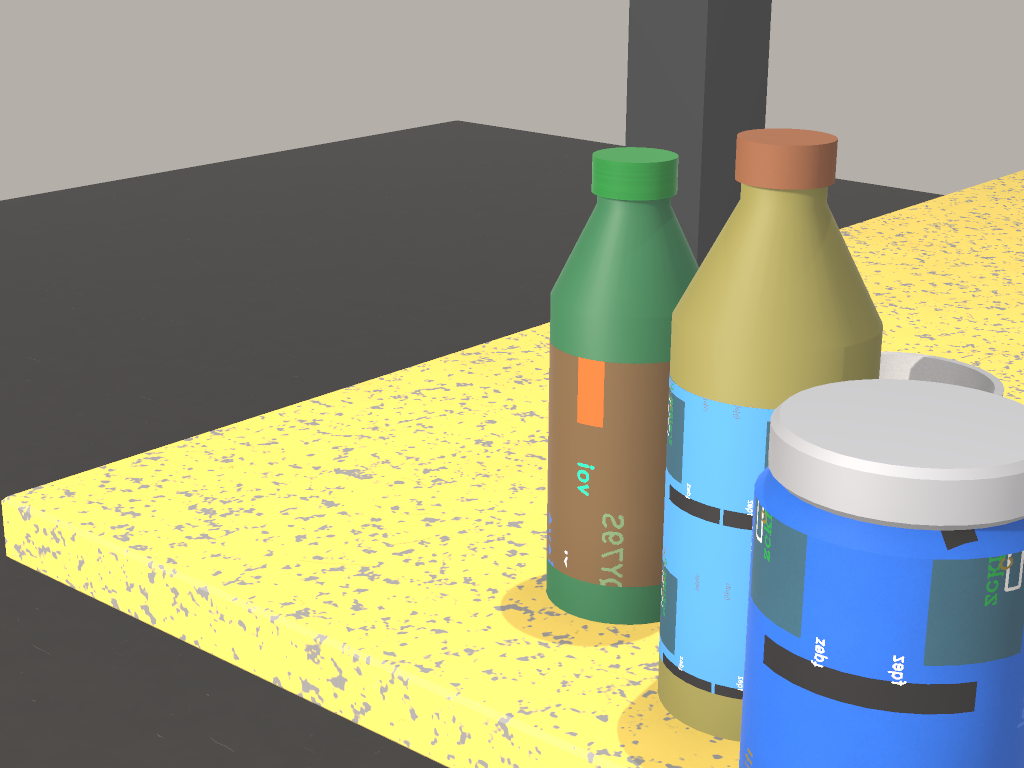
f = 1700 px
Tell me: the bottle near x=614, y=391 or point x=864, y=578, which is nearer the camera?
Point x=864, y=578 is the nearer one.
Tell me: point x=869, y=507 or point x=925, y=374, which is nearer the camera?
Point x=869, y=507 is the nearer one.
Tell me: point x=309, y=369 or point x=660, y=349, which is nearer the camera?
Point x=660, y=349 is the nearer one.
